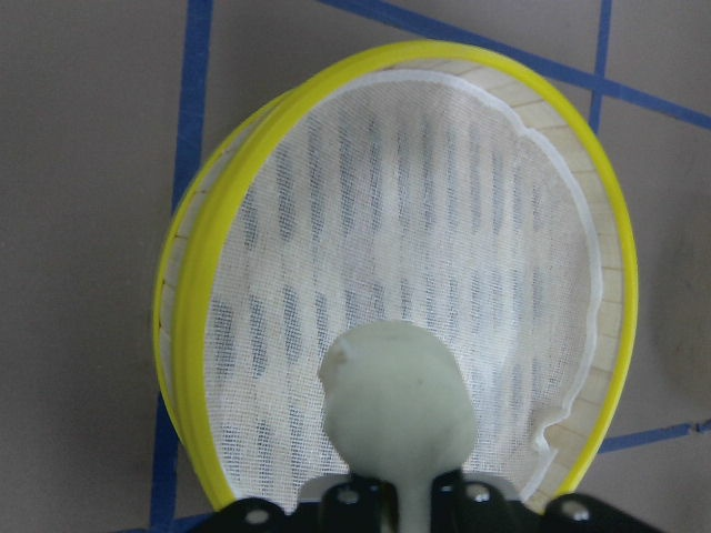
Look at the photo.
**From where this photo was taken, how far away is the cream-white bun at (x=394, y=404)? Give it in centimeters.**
Approximately 13.6 cm

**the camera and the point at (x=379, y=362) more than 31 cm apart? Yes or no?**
No

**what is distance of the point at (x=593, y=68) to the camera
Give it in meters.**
Approximately 0.320 m

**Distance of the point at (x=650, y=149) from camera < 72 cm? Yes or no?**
Yes

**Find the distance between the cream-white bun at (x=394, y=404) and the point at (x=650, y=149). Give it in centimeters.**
Approximately 31.4 cm

